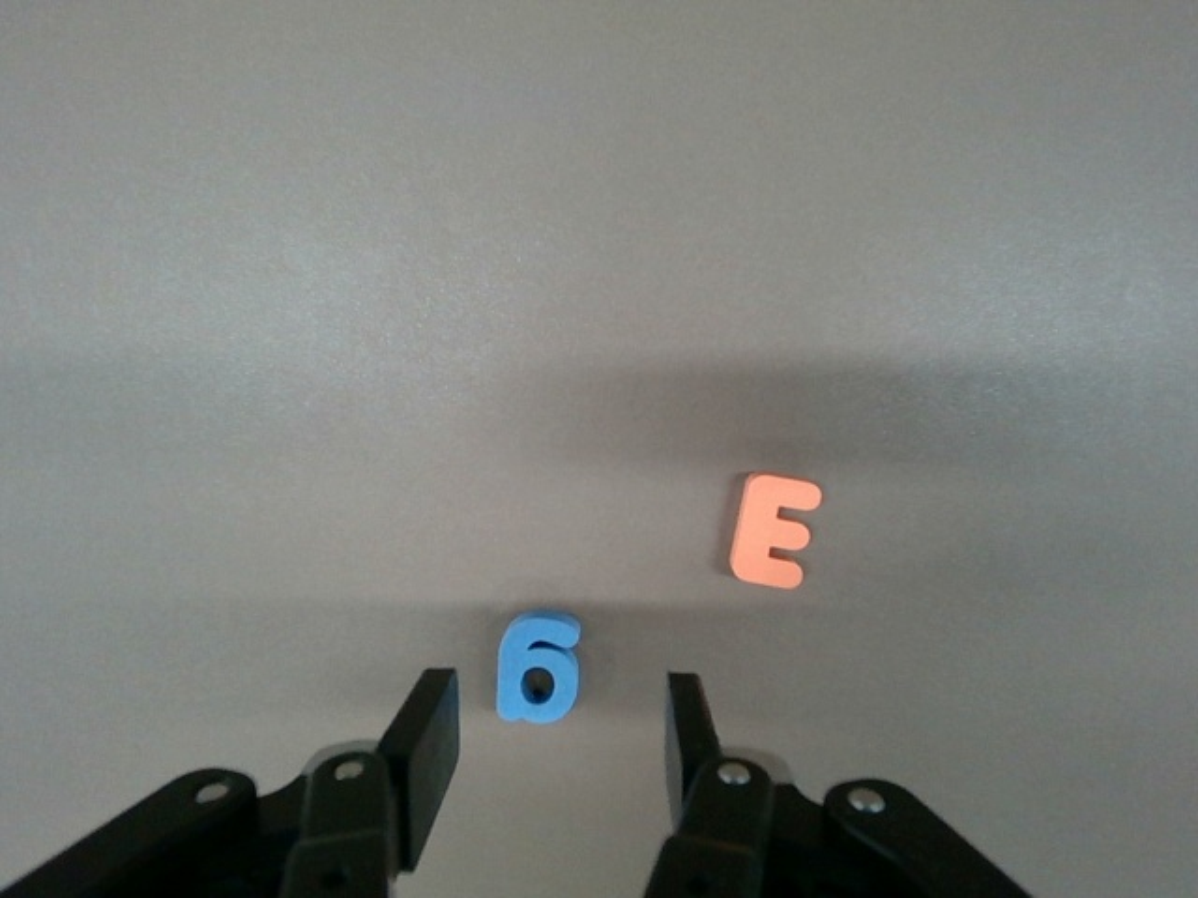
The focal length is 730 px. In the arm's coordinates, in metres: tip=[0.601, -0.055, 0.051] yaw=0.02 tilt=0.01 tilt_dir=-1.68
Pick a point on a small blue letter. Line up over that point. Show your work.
Small blue letter: pixel (538, 665)
Going straight down, the gripper lands at: (570, 652)
Offset right in the picture ≈ -0.009 m
Offset up in the picture ≈ -0.004 m
Picture right, in the arm's axes = (cos(yaw), sin(yaw)) = (cos(0.02), sin(0.02)) = (1.000, 0.020)
Picture up, in the arm's axes = (-sin(yaw), cos(yaw)) = (-0.020, 1.000)
Move = offset right × picture right + offset up × picture up = -0.009 × (1.000, 0.020) + (-0.004) × (-0.020, 1.000) = (-0.009, -0.004) m
Target = tip + move = (0.601, -0.055) + (-0.009, -0.004) = (0.592, -0.059) m
Length of the move = √((-0.009)² + (-0.004)²) = 0.010 m
Lined up before moving (within 0.02 m)? 0.010 < 0.02, so yes
